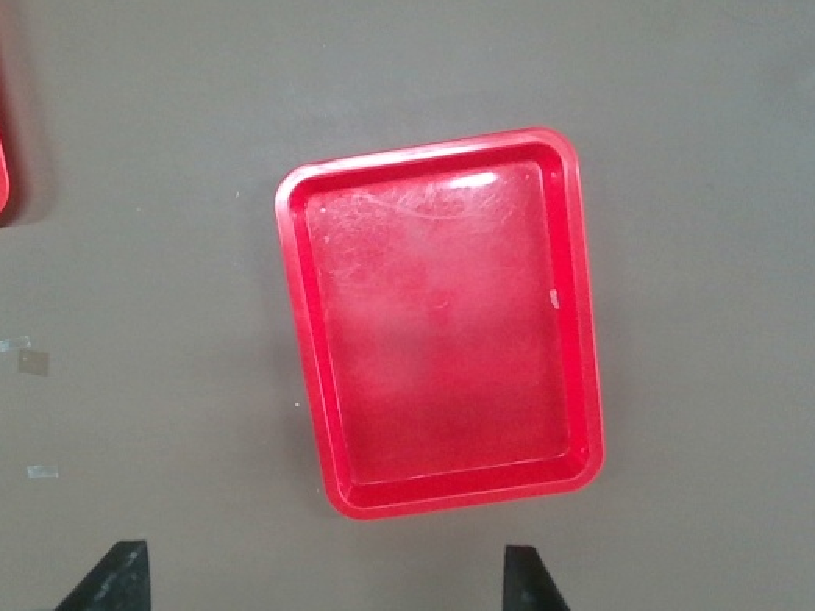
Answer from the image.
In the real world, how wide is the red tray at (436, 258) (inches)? About 10.3 inches
